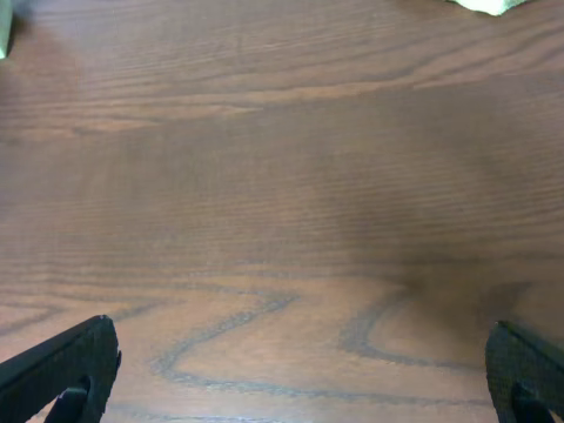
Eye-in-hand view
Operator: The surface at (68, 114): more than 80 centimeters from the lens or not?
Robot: No
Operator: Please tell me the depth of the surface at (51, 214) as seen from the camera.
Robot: 36.1 centimeters.
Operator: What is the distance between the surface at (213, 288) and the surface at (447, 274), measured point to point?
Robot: Somewhere around 17.1 centimeters.
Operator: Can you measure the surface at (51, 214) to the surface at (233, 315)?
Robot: It's about 20.9 centimeters.
